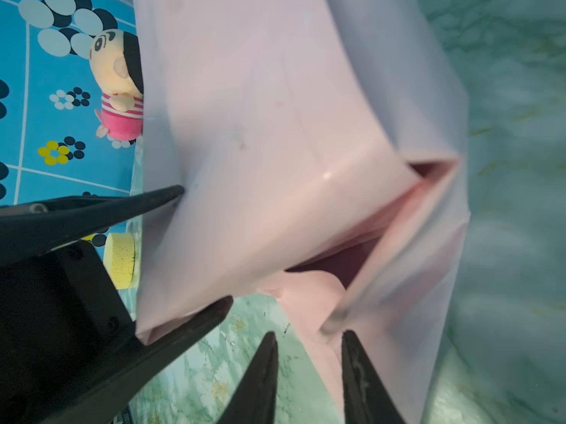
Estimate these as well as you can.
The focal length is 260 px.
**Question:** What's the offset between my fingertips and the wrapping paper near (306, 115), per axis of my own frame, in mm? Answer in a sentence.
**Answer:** The TCP reaches the wrapping paper after a tool-frame translation of 0 millimeters right, 80 millimeters up and 15 millimeters back.

